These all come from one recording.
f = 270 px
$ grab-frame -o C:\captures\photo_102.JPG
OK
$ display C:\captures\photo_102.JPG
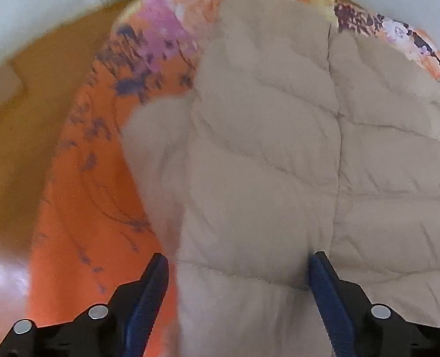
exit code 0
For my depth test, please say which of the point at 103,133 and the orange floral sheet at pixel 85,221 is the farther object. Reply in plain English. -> Out of the point at 103,133 and the orange floral sheet at pixel 85,221, the one further from the camera is the point at 103,133.
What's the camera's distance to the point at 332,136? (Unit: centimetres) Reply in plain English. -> From the viewpoint of this photo, the point at 332,136 is 15.8 centimetres away.
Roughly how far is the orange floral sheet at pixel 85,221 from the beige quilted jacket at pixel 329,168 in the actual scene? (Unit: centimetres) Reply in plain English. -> The segment joining the orange floral sheet at pixel 85,221 and the beige quilted jacket at pixel 329,168 has a length of 15.2 centimetres.
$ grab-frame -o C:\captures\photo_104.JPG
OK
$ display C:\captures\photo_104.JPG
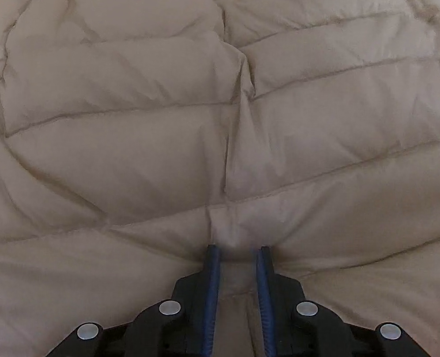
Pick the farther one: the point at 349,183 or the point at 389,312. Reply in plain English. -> Out of the point at 349,183 and the point at 389,312, the one further from the camera is the point at 349,183.
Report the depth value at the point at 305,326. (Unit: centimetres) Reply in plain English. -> Along the camera's viewing axis, the point at 305,326 is 6.7 centimetres out.
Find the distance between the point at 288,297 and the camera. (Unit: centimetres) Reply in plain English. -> The point at 288,297 appears at a camera distance of 8.3 centimetres.
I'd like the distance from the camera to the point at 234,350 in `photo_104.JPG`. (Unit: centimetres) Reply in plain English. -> Measured from the camera, the point at 234,350 in `photo_104.JPG` is 9.7 centimetres away.
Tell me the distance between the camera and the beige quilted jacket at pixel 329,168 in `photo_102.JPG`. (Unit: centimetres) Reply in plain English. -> From the lens, the beige quilted jacket at pixel 329,168 in `photo_102.JPG` is about 14.8 centimetres away.
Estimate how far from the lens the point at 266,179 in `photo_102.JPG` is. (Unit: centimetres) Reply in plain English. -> Along the camera's viewing axis, the point at 266,179 in `photo_102.JPG` is 13.5 centimetres out.
